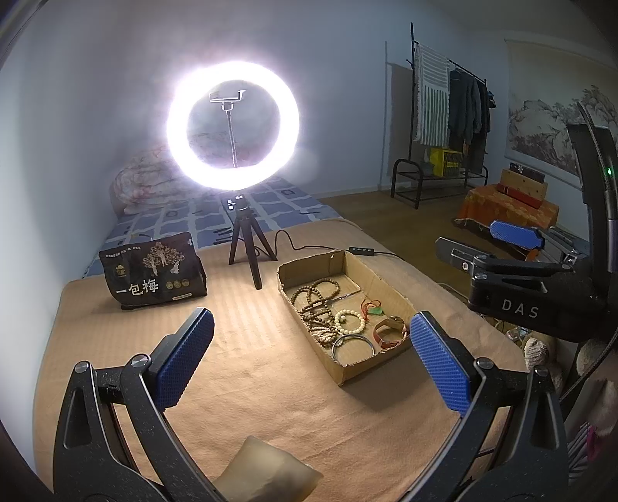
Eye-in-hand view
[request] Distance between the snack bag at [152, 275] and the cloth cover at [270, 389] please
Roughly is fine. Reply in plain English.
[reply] Best guess: 34 cm.
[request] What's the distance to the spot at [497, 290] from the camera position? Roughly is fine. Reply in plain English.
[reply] Around 9 cm.
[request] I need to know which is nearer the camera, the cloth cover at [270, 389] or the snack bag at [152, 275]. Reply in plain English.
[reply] The cloth cover is closest.
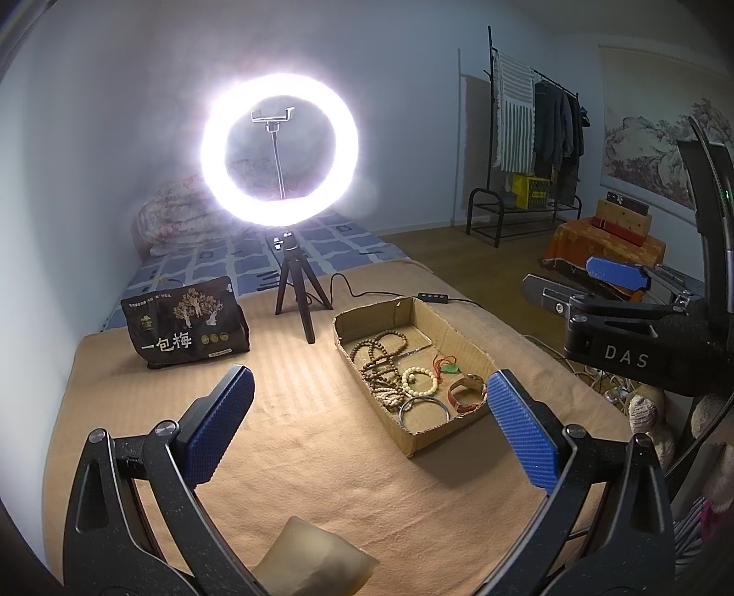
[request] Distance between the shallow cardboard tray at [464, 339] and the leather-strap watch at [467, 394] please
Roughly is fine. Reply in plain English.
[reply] Best guess: 9 cm.
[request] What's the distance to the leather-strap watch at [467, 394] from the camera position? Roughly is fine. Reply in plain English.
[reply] Around 38 cm.
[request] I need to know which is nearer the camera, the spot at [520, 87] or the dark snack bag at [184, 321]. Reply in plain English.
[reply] The dark snack bag at [184, 321] is closest.
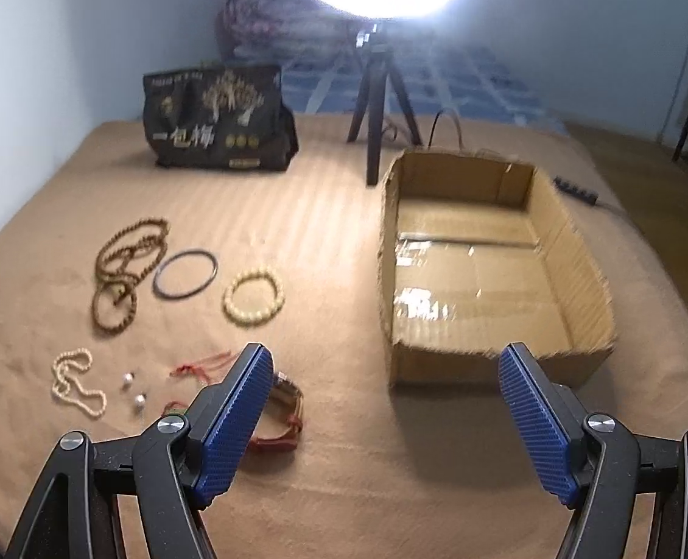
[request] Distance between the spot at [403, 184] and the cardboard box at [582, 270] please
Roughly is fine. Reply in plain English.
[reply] Best guess: 22 cm.
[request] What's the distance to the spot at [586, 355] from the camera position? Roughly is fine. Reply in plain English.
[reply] Around 21 cm.
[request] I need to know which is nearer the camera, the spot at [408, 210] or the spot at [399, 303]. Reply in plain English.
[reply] The spot at [399, 303] is closest.
